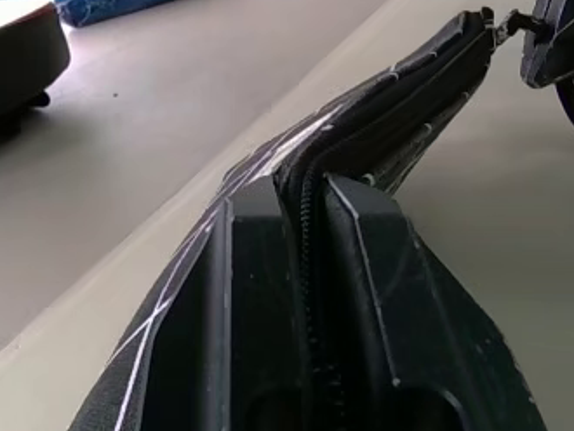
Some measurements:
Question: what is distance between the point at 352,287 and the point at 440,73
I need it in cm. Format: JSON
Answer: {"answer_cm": 9.4}

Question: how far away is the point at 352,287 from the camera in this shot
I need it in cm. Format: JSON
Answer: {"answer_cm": 7.3}

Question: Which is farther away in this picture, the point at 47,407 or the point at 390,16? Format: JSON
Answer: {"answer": "point at 390,16"}

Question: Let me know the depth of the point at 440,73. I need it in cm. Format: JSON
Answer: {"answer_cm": 15.4}

